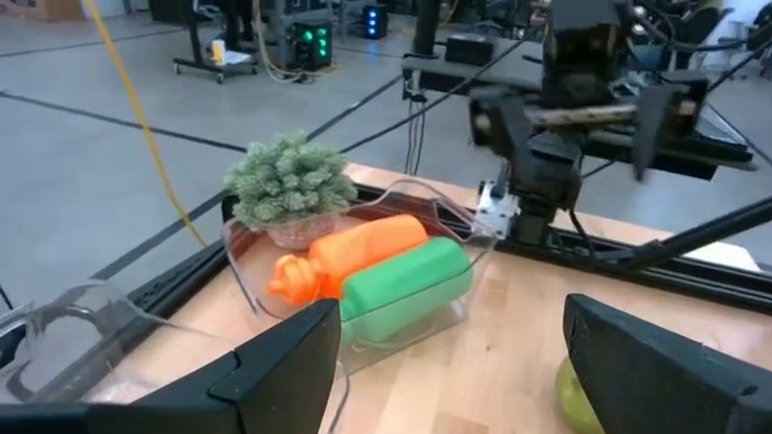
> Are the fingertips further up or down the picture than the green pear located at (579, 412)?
up
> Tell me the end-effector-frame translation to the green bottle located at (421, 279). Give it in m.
0.001 m left, 0.132 m down and 0.291 m forward
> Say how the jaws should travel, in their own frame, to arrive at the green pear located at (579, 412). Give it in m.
0.134 m right, 0.210 m down and 0.191 m forward
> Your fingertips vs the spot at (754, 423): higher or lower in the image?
higher
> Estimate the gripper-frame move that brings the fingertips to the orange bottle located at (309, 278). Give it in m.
0.116 m left, 0.131 m down and 0.292 m forward
